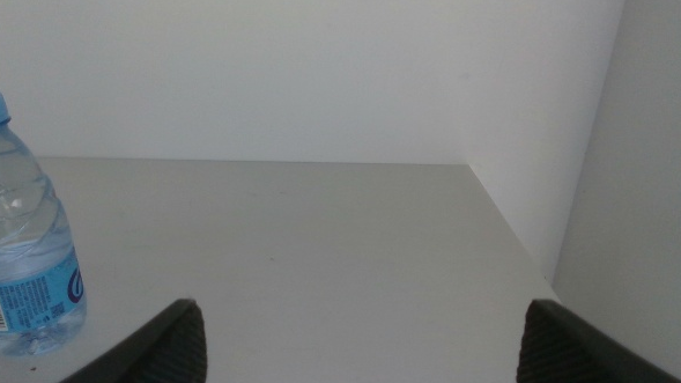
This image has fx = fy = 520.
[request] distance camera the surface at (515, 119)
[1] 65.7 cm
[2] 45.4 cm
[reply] [1] 65.7 cm
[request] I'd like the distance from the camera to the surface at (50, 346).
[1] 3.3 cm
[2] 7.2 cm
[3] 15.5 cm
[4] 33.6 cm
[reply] [4] 33.6 cm
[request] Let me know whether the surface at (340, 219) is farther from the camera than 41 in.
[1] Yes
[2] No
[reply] [2] No
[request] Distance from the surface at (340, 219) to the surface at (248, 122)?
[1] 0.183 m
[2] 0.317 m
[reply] [1] 0.183 m
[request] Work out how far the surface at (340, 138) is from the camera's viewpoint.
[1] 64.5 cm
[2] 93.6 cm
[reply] [1] 64.5 cm
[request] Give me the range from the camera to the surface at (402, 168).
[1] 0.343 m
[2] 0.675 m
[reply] [2] 0.675 m
